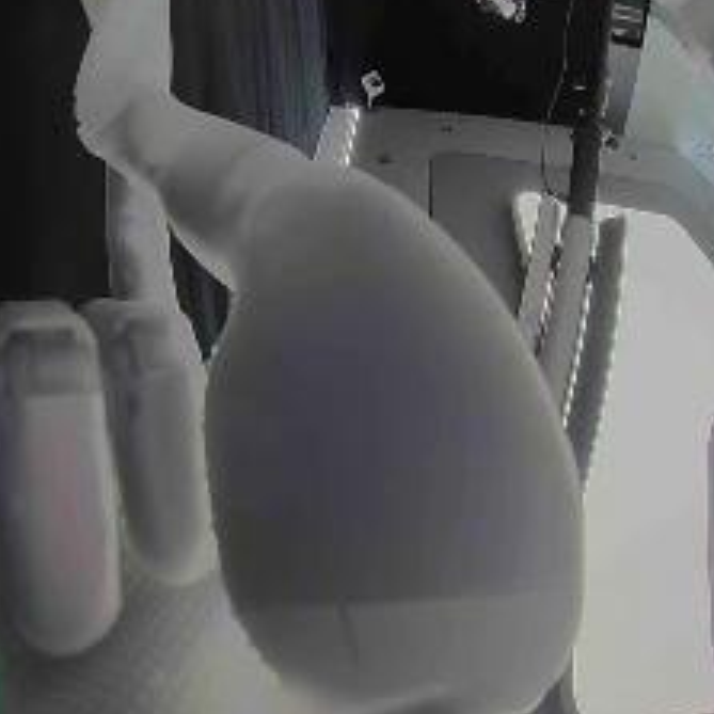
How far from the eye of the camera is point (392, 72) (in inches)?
106.98

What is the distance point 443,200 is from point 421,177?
206 millimetres

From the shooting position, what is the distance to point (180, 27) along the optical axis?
810 mm

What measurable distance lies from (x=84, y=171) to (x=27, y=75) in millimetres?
194

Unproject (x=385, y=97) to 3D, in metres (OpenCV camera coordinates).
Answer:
(0.264, -1.431, 2.839)

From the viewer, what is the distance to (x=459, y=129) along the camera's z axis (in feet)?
8.909

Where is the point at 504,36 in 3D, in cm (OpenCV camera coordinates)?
(104.7, -155.4, 244.7)

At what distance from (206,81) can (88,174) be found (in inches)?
20.63

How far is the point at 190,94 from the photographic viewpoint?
3.078 feet

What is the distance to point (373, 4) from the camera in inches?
94.97

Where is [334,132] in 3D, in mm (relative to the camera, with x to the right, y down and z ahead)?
(-108, -1171, 2690)

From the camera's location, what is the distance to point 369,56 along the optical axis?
2648mm

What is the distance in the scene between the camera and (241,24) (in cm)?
117.9

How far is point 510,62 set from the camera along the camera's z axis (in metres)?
2.553

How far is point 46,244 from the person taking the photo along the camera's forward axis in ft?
1.822
